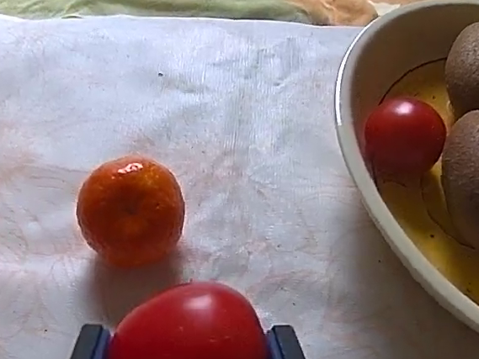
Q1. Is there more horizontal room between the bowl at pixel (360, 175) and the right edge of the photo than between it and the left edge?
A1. No.

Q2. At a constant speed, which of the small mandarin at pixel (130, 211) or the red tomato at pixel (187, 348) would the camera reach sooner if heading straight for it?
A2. The red tomato.

